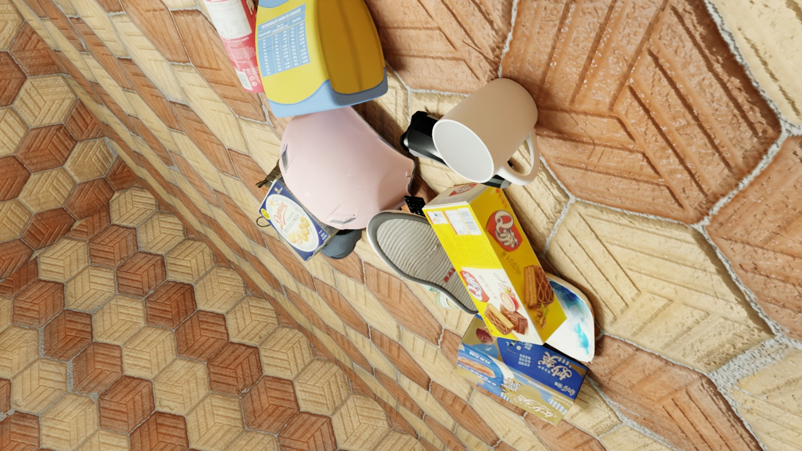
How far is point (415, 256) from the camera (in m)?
0.89
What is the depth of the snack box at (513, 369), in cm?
100.6
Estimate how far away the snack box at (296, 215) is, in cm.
109.2
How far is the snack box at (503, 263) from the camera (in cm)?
80.6
